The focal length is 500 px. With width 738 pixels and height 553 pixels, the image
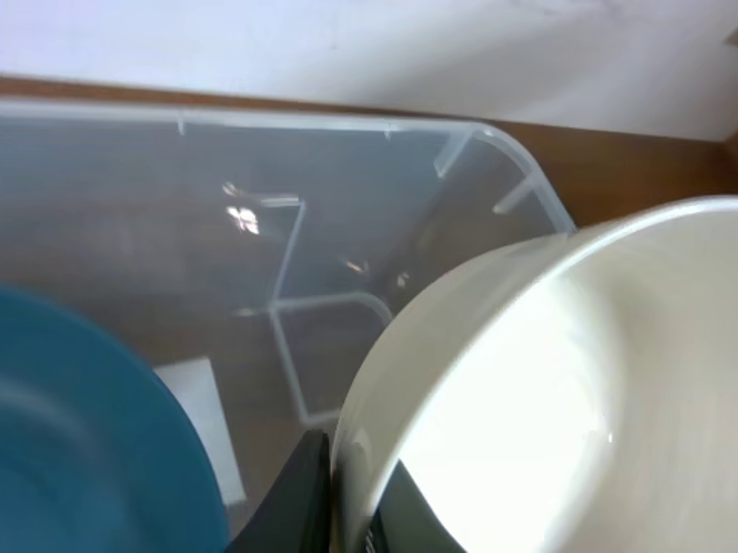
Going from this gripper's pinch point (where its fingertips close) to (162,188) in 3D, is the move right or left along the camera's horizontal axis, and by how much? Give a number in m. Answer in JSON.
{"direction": "left", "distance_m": 0.071}

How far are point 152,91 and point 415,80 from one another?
21.4 centimetres

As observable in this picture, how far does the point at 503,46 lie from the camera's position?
0.432 metres

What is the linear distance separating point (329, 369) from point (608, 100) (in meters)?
0.450

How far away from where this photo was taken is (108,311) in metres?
0.239

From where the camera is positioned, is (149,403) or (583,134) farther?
(583,134)

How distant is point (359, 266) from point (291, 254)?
51mm

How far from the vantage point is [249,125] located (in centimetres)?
17.2

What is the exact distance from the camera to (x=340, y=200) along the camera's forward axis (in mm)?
226

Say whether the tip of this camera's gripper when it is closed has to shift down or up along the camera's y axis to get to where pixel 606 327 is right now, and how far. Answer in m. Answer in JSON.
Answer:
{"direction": "up", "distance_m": 0.020}

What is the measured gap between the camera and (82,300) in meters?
0.221

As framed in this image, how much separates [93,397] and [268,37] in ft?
0.899

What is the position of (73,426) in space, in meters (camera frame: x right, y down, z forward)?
(-0.114, 0.058, 0.187)

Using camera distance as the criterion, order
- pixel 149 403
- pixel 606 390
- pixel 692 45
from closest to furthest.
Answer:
pixel 606 390 → pixel 149 403 → pixel 692 45

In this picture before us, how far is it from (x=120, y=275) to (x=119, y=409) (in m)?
0.062

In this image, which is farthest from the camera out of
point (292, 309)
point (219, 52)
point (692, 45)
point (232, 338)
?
point (692, 45)

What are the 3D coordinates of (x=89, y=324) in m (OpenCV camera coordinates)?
(-0.102, 0.018, 0.178)

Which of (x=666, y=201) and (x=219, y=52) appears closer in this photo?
(x=219, y=52)

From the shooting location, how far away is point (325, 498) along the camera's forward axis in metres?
0.074

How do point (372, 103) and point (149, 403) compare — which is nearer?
point (149, 403)

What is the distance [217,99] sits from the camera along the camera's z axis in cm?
37.0

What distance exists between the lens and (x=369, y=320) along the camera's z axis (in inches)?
12.41

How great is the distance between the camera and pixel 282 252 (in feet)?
0.807

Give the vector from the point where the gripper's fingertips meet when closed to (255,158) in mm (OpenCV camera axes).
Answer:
(-37, -78, 90)

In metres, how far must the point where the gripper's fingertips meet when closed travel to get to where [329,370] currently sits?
0.194

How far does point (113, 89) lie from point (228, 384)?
8.86 inches

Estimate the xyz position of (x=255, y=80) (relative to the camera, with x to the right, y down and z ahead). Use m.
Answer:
(-0.086, -0.149, 0.376)
